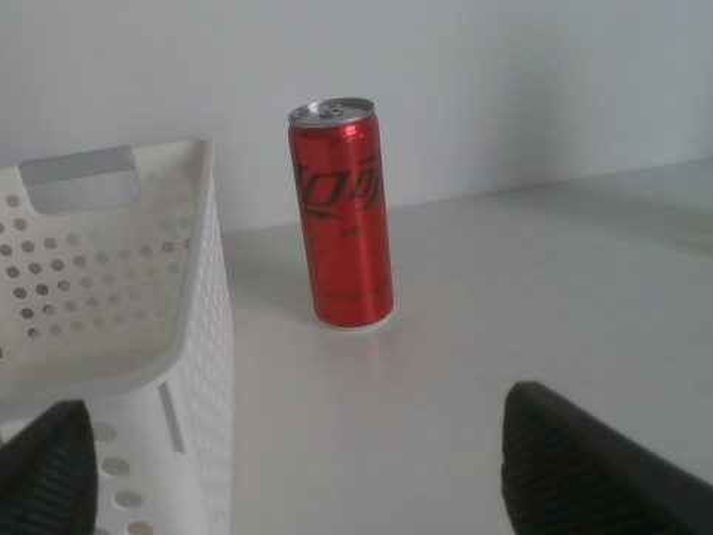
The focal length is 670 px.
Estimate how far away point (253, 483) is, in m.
0.342
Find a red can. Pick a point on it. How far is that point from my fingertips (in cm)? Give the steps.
Where the fingertips would meet: at (312, 432), depth: about 11.9 cm
Red can: at (339, 213), depth: about 40.8 cm
Forward = object depth - fingertip depth = 40.8 - 11.9 = 28.9 cm
Right of the fingertips: about 2.6 cm
Down from the fingertips: about -6.4 cm
Total distance = sqrt(forward^2 + right^2 + down^2) = sqrt(28.9^2 + 2.6^2 + (-6.4)^2) = 29.7 cm
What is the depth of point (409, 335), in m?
0.446
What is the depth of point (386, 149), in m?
0.615
